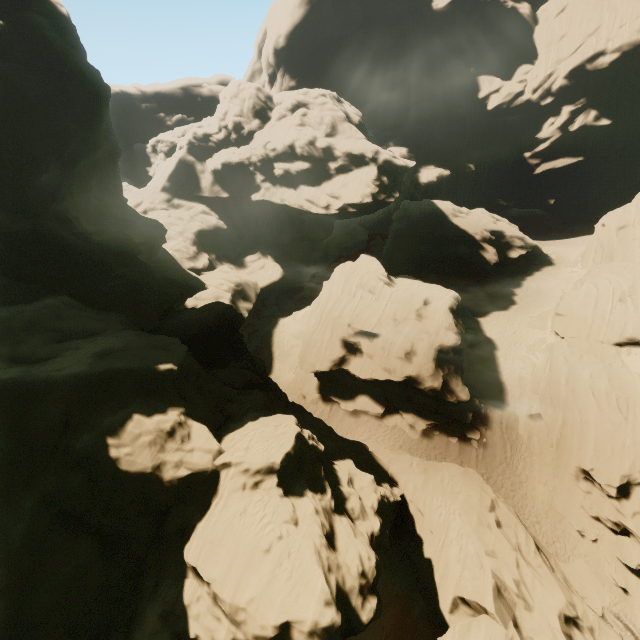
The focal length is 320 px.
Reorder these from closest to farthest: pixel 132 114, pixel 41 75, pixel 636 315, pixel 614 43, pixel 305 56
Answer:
pixel 41 75
pixel 636 315
pixel 614 43
pixel 132 114
pixel 305 56

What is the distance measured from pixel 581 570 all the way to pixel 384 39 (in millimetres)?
94739

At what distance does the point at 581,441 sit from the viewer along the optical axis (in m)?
21.7

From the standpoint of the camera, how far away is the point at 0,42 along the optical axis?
20.0 meters

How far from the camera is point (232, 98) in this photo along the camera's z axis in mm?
52719

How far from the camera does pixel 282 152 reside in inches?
1775

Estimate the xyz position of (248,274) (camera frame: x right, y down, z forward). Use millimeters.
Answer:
(-10104, -6430, 45219)

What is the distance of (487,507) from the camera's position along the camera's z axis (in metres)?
18.4

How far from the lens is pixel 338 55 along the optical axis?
75.9 m

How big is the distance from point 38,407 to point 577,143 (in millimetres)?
83778

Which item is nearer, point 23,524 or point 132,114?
point 23,524

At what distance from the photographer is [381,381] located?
29.6 m

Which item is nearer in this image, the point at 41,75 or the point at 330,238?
the point at 41,75

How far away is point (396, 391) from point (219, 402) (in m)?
16.2

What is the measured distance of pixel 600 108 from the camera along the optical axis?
54.7 m

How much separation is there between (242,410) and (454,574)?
13331mm

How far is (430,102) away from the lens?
231 ft

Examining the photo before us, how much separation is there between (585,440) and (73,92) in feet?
140

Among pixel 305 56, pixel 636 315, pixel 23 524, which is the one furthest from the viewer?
pixel 305 56

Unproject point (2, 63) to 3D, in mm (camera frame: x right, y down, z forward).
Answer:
(-19410, -15681, 19562)

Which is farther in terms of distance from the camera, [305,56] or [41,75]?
[305,56]

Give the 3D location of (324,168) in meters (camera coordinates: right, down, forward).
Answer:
(0.62, -20.79, 43.91)

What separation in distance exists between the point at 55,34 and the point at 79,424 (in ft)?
90.1
